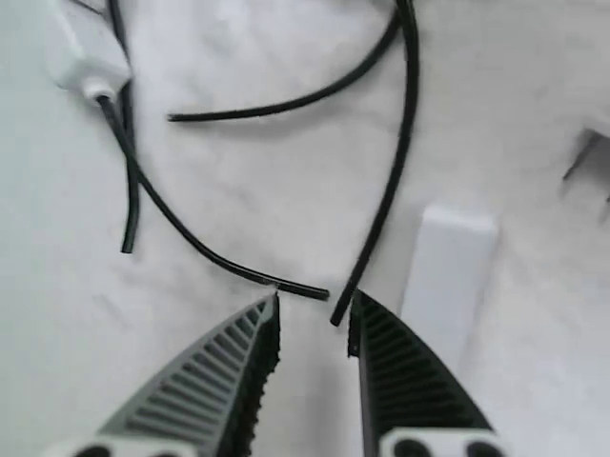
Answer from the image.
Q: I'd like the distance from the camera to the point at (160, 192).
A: It's 0.189 meters away.
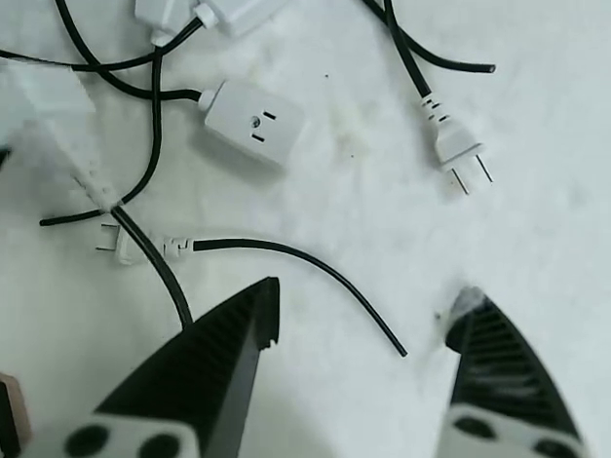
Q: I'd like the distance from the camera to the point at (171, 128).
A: It's 0.230 meters away.
